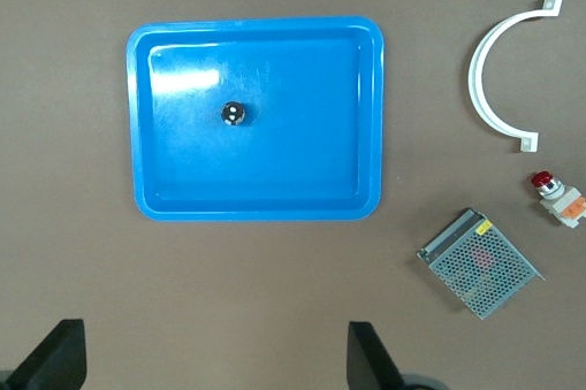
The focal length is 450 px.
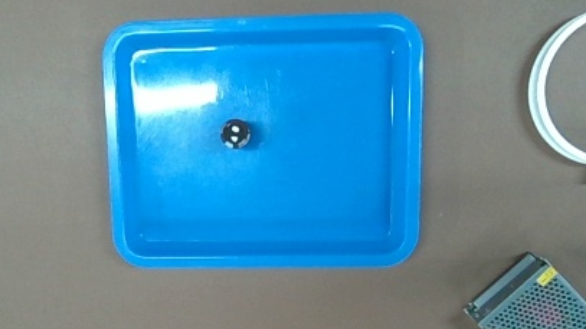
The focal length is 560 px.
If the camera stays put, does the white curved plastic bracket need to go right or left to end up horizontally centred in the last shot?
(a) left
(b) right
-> a
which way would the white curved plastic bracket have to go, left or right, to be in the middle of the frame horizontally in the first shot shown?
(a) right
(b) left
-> b
